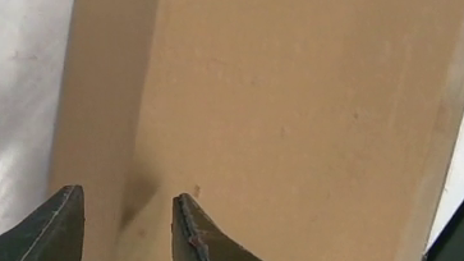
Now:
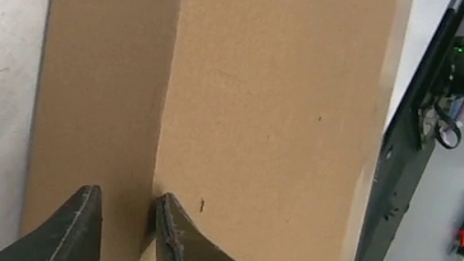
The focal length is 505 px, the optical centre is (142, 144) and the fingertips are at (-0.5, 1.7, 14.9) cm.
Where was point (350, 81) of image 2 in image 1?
[401, 76]
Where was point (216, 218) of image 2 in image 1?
[216, 207]
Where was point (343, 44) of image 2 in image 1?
[387, 36]
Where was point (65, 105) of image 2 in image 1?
[81, 90]
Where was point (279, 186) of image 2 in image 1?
[299, 181]
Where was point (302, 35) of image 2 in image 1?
[325, 25]
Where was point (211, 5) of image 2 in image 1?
out of view
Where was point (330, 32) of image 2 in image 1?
[366, 23]
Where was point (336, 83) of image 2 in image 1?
[380, 78]
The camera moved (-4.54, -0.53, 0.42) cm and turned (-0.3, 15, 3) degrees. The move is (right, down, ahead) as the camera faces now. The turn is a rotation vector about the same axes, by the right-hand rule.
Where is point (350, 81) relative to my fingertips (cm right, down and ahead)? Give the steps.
Match in image 1: (401, 76)
Lens distortion: small
Corrected for the turn = (401, 76) rotated by (0.3, -15, -3) degrees = (247, 70)
Shift in x = 247 − 350 = -103 px
Pixels from centre = 247 − 142 = 105 px
Depth = (focal length × move right − pixels from centre × move ahead) ÷ shift = (505 × (-4.54) − 105 × 0.42) ÷ (-103) = (-2292.7 − 44.1) ÷ (-103) = -2336.8 ÷ (-103) = 22.7 cm
Right of the camera = (x − centre x) × depth ÷ focal length = (350 − 142) × 22.7 ÷ 505 = 9.3 cm
Down from the camera = (y − centre y) × depth ÷ focal length = (81 − 144) × 22.7 ÷ 505 = -2.8 cm
From the fingertips = (right, down, depth) − fingertips = (9.3, -2.8, 22.7) − (-0.5, 1.7, 14.9) = (9.8, -4.5, 7.8) cm
Would the fingertips close on that exact spot? no
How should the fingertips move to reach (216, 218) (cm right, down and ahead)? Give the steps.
Match in image 1: (216, 207)
Lens distortion: small
Corrected for the turn = (216, 207) rotated by (0.3, -15, -3) degrees = (86, 204)
Shift in x = 86 − 216 = -130 px
Pixels from centre = 86 − 142 = -56 px
Depth = (focal length × move right − pixels from centre × move ahead) ÷ shift = (505 × (-4.54) − (-56) × 0.42) ÷ (-130) = (-2292.7 − (-23.52)) ÷ (-130) = -2269.18 ÷ (-130) = 17.5 cm
Right of the camera = (x − centre x) × depth ÷ focal length = (216 − 142) × 17.5 ÷ 505 = 2.6 cm
Down from the camera = (y − centre y) × depth ÷ focal length = (218 − 144) × 17.5 ÷ 505 = 2.6 cm
From the fingertips = (right, down, depth) − fingertips = (2.6, 2.6, 17.5) − (-0.5, 1.7, 14.9) = (3.1, 0.9, 2.6) cm
Would the fingertips close on that exact spot? no
